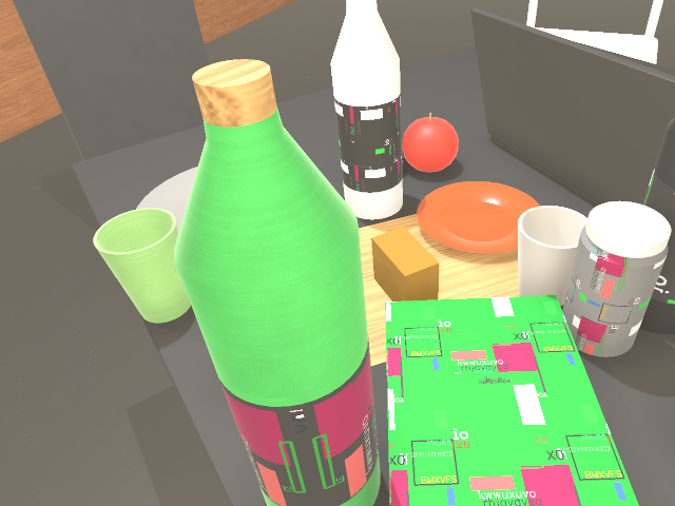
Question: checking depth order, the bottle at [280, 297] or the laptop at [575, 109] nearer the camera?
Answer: The bottle.

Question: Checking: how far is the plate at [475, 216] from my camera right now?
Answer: Around 639 mm.

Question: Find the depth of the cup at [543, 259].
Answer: Around 467 mm.

